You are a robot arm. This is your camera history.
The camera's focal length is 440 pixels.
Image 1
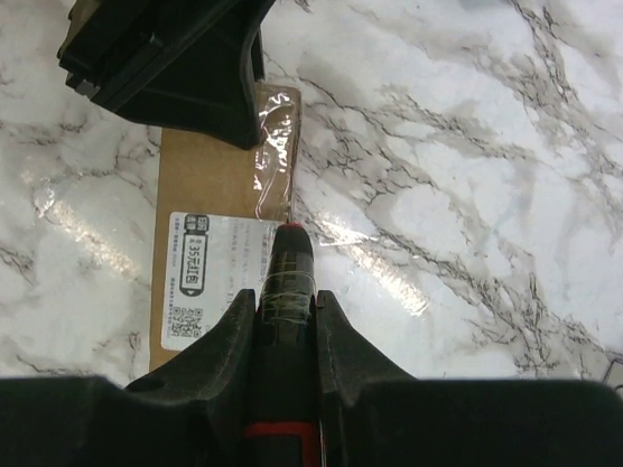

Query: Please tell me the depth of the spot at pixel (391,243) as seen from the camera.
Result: approx. 32.8 cm
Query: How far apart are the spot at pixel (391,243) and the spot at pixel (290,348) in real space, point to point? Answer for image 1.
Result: approx. 23.9 cm
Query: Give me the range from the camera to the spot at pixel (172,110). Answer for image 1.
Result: approx. 20.1 cm
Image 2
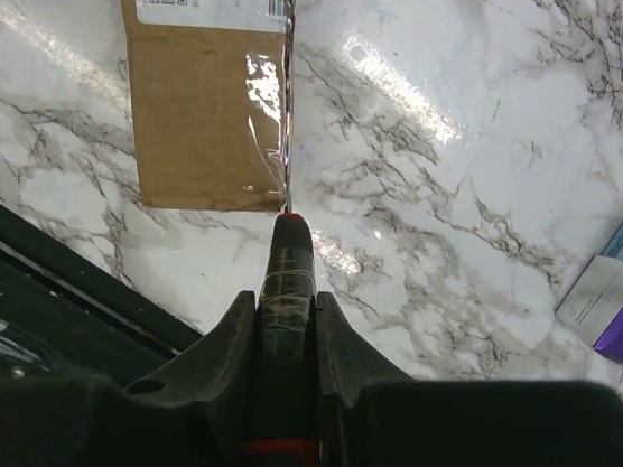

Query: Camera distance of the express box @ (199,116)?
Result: approx. 20.2 cm
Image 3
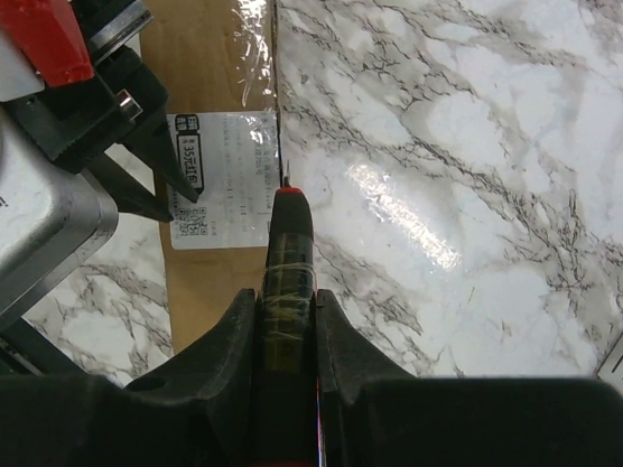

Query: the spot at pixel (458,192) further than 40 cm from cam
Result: nope
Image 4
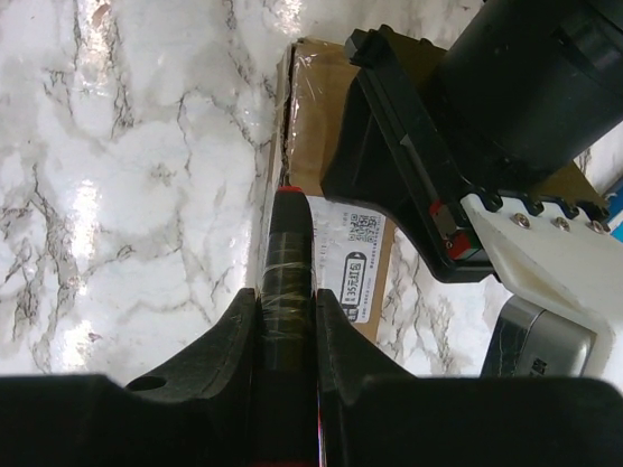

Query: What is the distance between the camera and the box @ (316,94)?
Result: approx. 23.8 cm
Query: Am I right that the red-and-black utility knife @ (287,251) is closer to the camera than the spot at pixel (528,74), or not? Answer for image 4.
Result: nope
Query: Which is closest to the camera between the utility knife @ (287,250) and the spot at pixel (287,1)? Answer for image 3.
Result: the utility knife @ (287,250)
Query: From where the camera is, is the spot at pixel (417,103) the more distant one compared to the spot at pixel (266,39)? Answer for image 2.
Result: yep
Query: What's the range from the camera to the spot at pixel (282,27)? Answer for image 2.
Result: approx. 19.3 cm
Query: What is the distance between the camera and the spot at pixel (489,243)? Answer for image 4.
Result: approx. 12.0 cm
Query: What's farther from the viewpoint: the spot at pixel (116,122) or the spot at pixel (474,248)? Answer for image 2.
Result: the spot at pixel (474,248)
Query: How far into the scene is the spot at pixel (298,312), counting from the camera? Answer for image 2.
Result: approx. 11.8 cm
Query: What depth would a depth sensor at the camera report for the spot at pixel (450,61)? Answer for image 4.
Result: approx. 14.7 cm
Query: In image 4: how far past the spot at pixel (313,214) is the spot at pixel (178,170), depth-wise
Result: approx. 4.9 cm
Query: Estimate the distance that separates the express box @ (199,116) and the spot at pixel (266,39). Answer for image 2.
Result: approx. 4.6 cm
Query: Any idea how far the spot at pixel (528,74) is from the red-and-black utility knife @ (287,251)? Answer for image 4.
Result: approx. 9.0 cm
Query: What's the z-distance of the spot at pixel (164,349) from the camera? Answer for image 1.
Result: approx. 23.8 cm
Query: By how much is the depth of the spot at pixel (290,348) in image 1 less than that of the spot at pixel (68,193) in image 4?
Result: 19.7 cm
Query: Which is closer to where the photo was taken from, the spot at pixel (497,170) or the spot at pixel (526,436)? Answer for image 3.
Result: the spot at pixel (526,436)
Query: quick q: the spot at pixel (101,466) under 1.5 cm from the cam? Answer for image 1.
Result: nope
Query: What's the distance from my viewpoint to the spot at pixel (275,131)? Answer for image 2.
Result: approx. 20.8 cm
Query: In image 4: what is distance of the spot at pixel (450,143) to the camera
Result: approx. 13.5 cm
